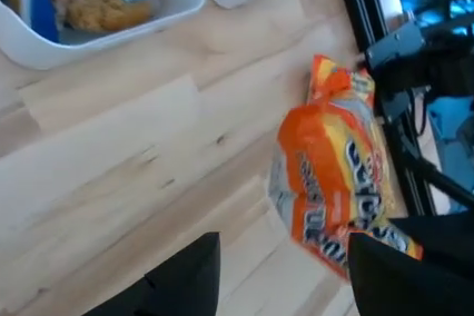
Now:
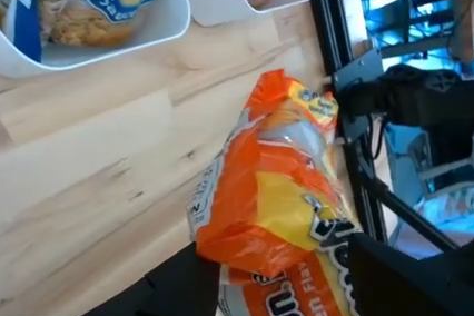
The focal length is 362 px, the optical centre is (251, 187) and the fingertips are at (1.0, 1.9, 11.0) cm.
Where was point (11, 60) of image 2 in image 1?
[33, 48]
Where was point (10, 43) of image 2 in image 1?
[28, 28]
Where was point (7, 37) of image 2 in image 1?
[24, 21]
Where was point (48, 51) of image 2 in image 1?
[66, 35]
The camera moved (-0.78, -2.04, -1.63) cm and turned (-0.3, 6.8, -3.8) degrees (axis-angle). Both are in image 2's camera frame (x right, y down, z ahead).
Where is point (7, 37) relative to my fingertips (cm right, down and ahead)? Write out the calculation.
In image 1: (24, 21)
Lens distortion: small
Corrected for the turn = (24, 21) rotated by (0.3, -6.8, 3.8) degrees = (-29, -13)
Shift in y = -13 - 37 = -50 px
Pixels from centre = -13 - 187 = -200 px
Depth = (focal length * move down - pixels from centre * move ahead) / shift = (362 * (-2.04) - (-200) * (-1.63)) / (-50) = (-738.48 - 326) / (-50) = -1064.48 / (-50) = 21.3 cm
Right of the camera ~ -14.6 cm
Down from the camera ~ -8.9 cm
Offset = (right, down, depth) - fingertips = (-14.6, -8.9, 21.3) - (1.0, 1.9, 11.0) = (-15.6, -10.8, 10.3) cm
Between the fingers? no
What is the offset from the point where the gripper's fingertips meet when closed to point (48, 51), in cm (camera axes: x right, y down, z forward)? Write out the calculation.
In image 1: (66, 35)
Lens distortion: small
Corrected for the turn = (66, 35) rotated by (0.3, -6.8, 3.8) degrees = (19, 8)
Shift in y = 8 - 51 = -43 px
Pixels from centre = 8 - 187 = -179 px
Depth = (focal length * move down - pixels from centre * move ahead) / shift = (362 * (-2.04) - (-179) * (-1.63)) / (-43) = (-738.48 - 291.77) / (-43) = -1030.25 / (-43) = 24.0 cm
Right of the camera ~ -13.6 cm
Down from the camera ~ -9.1 cm
Offset = (right, down, depth) - fingertips = (-13.6, -9.1, 24.0) - (1.0, 1.9, 11.0) = (-14.6, -11.0, 13.0) cm
Between the fingers? no
